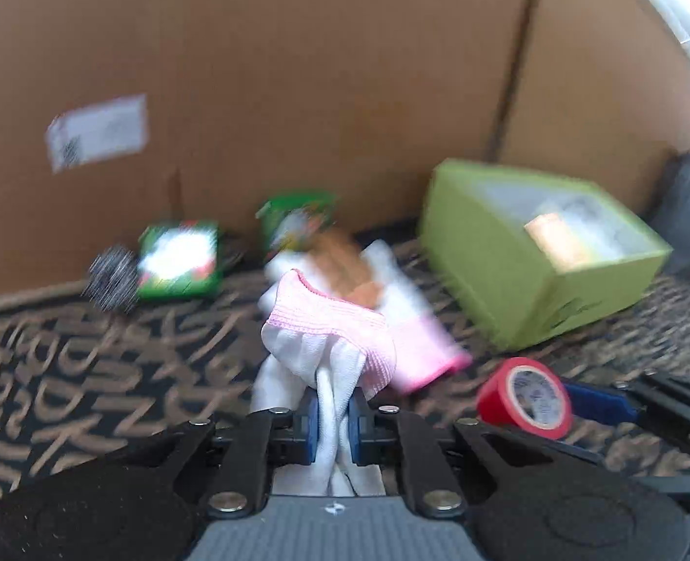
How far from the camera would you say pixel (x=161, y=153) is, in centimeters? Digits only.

24.6

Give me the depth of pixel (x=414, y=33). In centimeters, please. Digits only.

26.5

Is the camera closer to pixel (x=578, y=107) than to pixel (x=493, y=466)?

No.

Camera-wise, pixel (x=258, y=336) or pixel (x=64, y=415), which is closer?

pixel (x=64, y=415)

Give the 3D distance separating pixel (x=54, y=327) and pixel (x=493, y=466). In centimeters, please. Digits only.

30.4

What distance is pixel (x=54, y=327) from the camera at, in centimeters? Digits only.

21.9

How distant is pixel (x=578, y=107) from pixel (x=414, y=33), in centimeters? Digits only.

26.7

